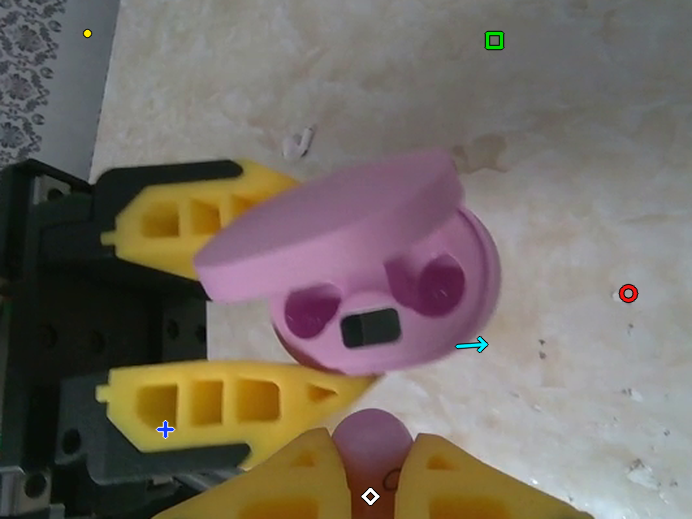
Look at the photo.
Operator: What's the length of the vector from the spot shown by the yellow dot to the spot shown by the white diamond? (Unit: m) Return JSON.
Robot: {"value_m": 0.784}
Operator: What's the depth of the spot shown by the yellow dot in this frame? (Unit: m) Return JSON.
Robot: {"value_m": 0.698}
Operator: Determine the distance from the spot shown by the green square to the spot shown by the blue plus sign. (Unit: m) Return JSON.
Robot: {"value_m": 0.329}
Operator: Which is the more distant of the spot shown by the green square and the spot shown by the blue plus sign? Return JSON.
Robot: {"value": "spot shown by the green square"}
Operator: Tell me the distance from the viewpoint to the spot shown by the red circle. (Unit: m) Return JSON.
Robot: {"value_m": 0.280}
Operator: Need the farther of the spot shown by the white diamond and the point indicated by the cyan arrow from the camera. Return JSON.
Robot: {"value": "point indicated by the cyan arrow"}
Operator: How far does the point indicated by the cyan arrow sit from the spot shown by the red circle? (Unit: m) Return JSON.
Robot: {"value_m": 0.091}
